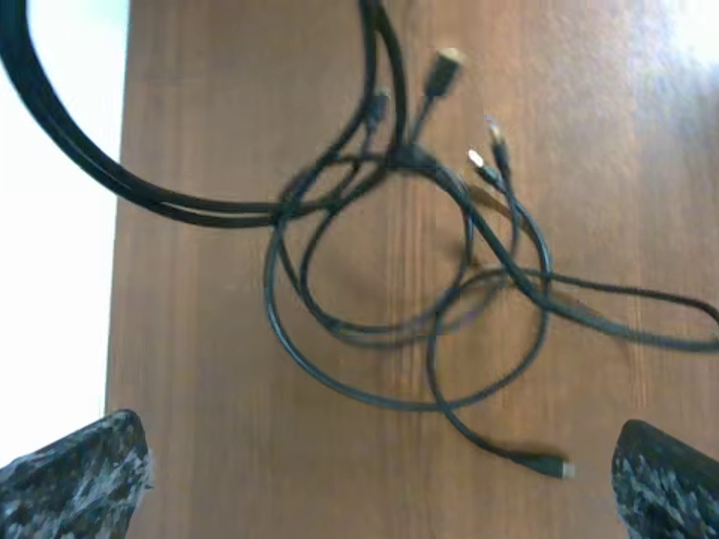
Tell me how far into the scene the spot at (126, 252) sits, measured from the camera.
627 mm.

The spot at (436, 476) is how far from the camera?
409 mm.

Between the spot at (417, 390) and the spot at (87, 47), what's closest to the camera?
The spot at (417, 390).

For this image, determine the depth of the spot at (590, 425).
359 mm.

Check if the spot at (261, 415) is closer to camera than the spot at (656, 235). Reply YES or NO.
NO.

